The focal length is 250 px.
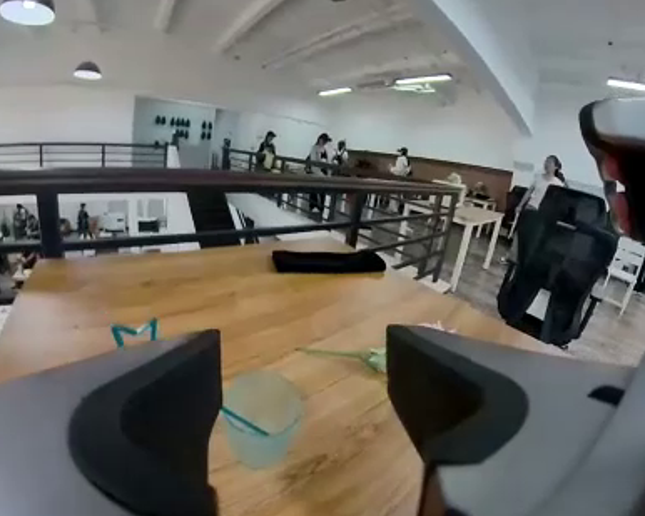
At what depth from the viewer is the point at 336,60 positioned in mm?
4422

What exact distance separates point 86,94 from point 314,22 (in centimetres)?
495.7

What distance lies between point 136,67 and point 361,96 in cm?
539.8

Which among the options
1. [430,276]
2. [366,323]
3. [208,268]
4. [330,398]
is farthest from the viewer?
[430,276]

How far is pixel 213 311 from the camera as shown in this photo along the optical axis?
47.7 centimetres

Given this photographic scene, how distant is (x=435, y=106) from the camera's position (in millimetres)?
4493

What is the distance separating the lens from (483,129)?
13.470ft

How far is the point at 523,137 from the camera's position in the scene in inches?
142.34

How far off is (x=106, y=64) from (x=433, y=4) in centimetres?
617.2

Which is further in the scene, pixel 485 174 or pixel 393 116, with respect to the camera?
pixel 393 116

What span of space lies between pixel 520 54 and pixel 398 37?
6.610 ft

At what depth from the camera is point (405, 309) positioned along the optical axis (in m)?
0.610

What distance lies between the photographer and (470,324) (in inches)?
22.62

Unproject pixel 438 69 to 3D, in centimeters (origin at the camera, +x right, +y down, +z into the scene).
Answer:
(230.7, -348.5, 373.0)

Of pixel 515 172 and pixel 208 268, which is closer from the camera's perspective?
pixel 208 268

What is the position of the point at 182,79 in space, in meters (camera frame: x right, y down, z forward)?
(-3.264, -4.045, 4.387)

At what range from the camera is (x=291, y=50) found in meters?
4.045

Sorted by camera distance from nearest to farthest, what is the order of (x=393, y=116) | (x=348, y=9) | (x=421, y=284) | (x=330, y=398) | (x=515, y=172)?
(x=330, y=398) → (x=421, y=284) → (x=348, y=9) → (x=515, y=172) → (x=393, y=116)

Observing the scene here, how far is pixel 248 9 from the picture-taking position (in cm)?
292.9

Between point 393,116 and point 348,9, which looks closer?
point 348,9

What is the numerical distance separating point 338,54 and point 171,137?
464.1 cm

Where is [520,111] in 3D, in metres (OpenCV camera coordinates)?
(2.630, -1.768, 2.449)

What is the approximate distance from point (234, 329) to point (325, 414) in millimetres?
219
